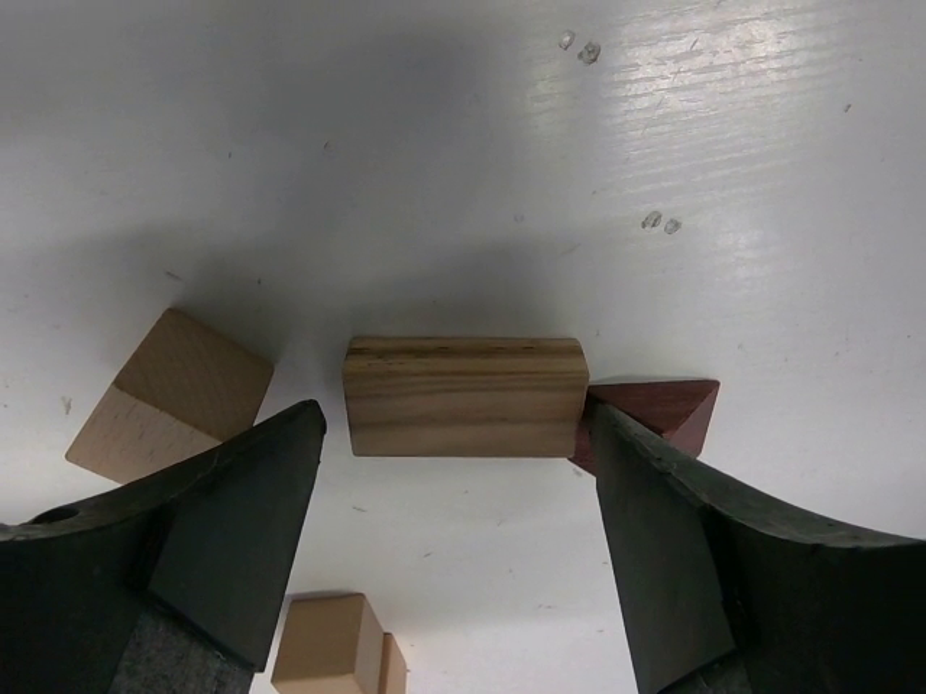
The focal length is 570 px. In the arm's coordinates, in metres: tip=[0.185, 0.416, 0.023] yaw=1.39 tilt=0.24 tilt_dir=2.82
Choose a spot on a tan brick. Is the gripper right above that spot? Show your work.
Tan brick: pixel (465, 395)
Spot straight below the gripper: (454, 414)
Gap right in the image ≈ 0.003 m
Gap up in the image ≈ 0.010 m
Image right, in the arm's axes = (cos(yaw), sin(yaw)) = (cos(1.39), sin(1.39)) = (0.180, 0.984)
Image up, in the arm's axes = (-sin(yaw), cos(yaw)) = (-0.984, 0.180)
Move = gap right * image right + gap up * image up = 0.003 * (0.180, 0.984) + 0.010 * (-0.984, 0.180) = (-0.009, 0.005) m
New position = tip + move = (0.185, 0.416) + (-0.009, 0.005) = (0.176, 0.421) m
Distance to move = sqrt((-0.009)^2 + 0.005^2) = 0.010 m
Lined up (within 0.02 m)? 0.010 < 0.02, so yes
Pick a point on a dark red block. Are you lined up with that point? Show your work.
Dark red block: pixel (659, 409)
Spot straight below the gripper: (454, 414)
Gap right in the image ≈ 0.054 m
Gap up in the image ≈ 0.000 m
Image right, in the arm's axes = (cos(yaw), sin(yaw)) = (cos(1.39), sin(1.39)) = (0.180, 0.984)
Image up, in the arm's axes = (-sin(yaw), cos(yaw)) = (-0.984, 0.180)
Move = gap right * image right + gap up * image up = 0.054 * (0.180, 0.984) + 0.000 * (-0.984, 0.180) = (0.010, 0.053) m
New position = tip + move = (0.185, 0.416) + (0.010, 0.053) = (0.195, 0.469) m
Distance to move = sqrt(0.010^2 + 0.053^2) = 0.054 m
Lined up (within 0.02 m)? 0.054 >= 0.02, so no
